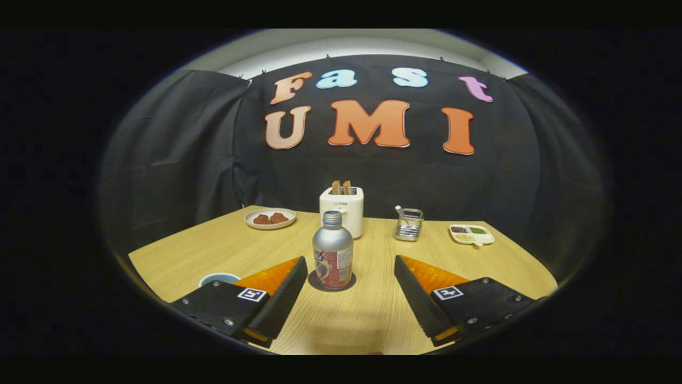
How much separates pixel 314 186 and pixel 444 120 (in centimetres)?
74.4

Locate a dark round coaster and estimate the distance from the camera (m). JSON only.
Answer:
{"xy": [345, 287], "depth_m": 0.296}

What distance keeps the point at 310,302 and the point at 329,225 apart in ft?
0.569

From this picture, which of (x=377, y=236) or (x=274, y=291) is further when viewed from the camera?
(x=377, y=236)

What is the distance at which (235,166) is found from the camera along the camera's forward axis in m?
0.946

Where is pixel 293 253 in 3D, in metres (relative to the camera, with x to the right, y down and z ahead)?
(-0.145, 0.183, 0.433)

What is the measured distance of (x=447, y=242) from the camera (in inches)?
18.43

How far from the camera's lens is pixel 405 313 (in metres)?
0.209

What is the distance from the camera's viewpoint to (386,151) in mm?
736

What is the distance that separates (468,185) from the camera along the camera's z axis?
2.130ft

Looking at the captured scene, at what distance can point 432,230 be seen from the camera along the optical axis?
1.894 feet

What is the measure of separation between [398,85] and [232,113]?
106.8cm

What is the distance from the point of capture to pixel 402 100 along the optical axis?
0.652m

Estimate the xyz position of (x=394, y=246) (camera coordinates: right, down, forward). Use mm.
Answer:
(145, 175, 479)

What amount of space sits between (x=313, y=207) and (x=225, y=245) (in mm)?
531

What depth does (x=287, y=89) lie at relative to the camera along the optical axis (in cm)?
79.7

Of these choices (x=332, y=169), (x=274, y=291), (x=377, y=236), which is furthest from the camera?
(x=332, y=169)

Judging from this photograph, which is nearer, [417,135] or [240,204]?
[417,135]
